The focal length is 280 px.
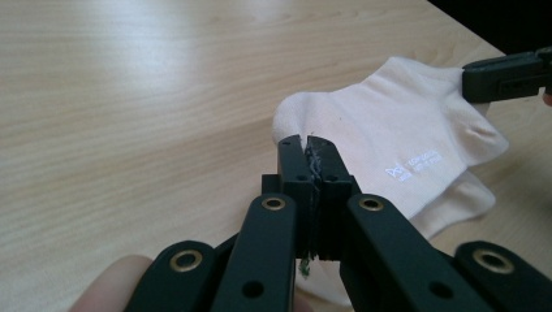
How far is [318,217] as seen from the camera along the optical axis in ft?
0.279

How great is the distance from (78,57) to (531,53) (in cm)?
31.4

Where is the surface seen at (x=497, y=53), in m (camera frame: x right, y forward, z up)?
(0.345, 0.437, 0.160)

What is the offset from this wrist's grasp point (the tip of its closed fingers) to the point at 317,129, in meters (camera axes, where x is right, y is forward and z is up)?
(0.011, 0.028, 0.021)

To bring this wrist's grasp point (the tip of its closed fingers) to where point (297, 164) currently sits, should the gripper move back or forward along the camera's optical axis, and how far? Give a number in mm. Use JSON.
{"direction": "back", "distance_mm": 22}

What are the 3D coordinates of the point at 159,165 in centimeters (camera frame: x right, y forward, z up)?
(-6.9, 16.8, -0.6)

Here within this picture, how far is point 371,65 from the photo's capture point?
0.307 metres

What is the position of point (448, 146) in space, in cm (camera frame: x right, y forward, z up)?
(9.9, 16.1, 0.6)

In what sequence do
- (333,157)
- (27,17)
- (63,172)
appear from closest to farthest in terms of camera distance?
(333,157), (63,172), (27,17)

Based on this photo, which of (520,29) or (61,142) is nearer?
(61,142)

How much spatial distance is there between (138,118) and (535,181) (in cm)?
33.8

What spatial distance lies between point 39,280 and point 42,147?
0.242 feet

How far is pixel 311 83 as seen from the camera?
258 millimetres

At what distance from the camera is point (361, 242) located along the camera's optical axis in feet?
0.214

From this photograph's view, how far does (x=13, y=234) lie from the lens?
12.7 centimetres

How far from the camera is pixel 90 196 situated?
0.146 m

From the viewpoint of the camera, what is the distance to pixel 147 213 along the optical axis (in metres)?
0.149

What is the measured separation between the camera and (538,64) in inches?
6.81

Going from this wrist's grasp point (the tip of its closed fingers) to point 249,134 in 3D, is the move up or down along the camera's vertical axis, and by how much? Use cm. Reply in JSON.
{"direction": "up", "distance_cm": 2.3}

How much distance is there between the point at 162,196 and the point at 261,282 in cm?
12.2

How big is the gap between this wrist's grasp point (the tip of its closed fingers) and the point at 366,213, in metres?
0.046

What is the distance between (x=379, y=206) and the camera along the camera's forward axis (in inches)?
2.91

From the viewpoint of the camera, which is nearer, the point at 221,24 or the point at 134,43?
the point at 134,43

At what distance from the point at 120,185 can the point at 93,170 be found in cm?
1.8

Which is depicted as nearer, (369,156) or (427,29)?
(369,156)

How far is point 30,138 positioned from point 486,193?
1.030 ft

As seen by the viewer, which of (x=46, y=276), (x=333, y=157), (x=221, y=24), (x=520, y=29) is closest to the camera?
(x=333, y=157)
